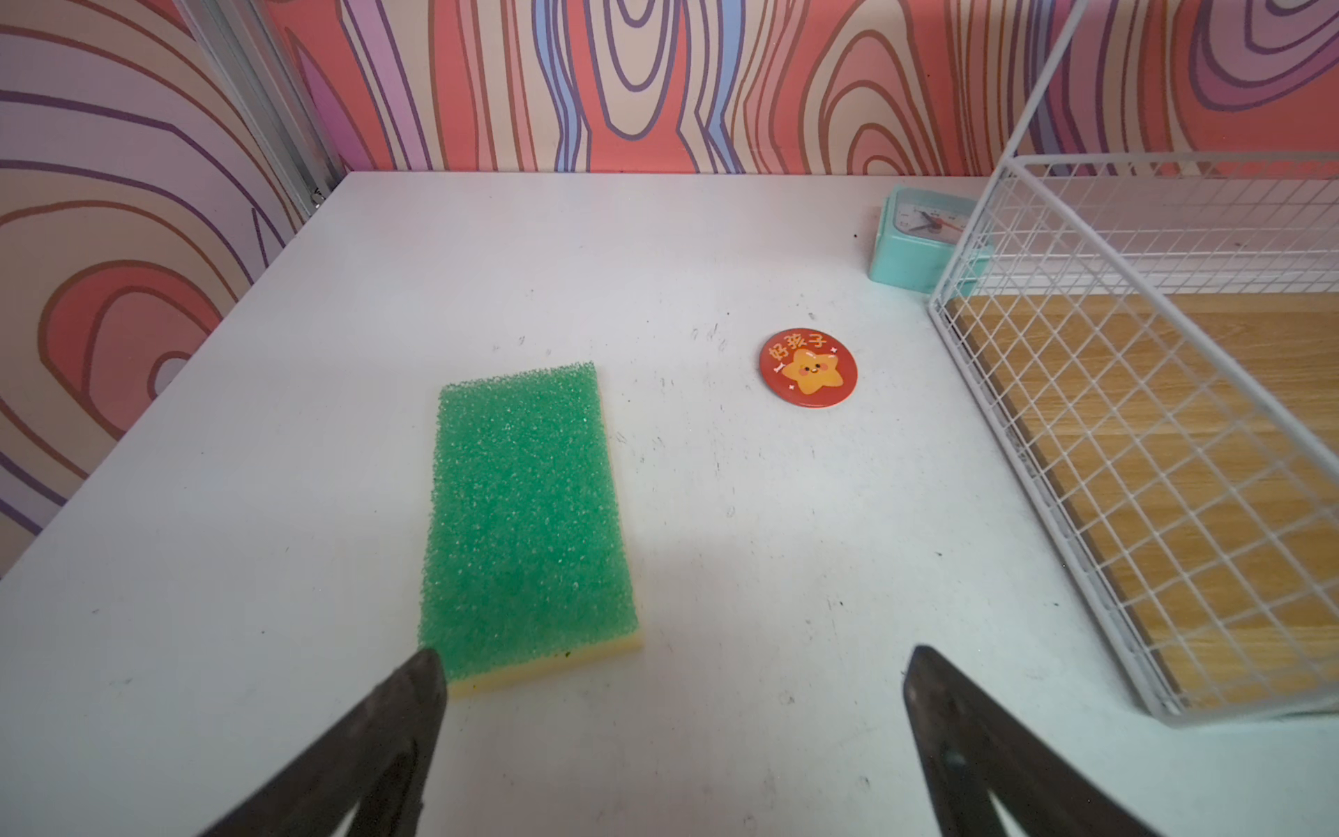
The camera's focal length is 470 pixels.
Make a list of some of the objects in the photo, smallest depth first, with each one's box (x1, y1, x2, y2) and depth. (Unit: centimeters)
1. green sponge: [420, 363, 640, 695], 16.0 cm
2. red round badge: [759, 329, 858, 408], 23.9 cm
3. turquoise alarm clock: [869, 186, 990, 294], 27.2 cm

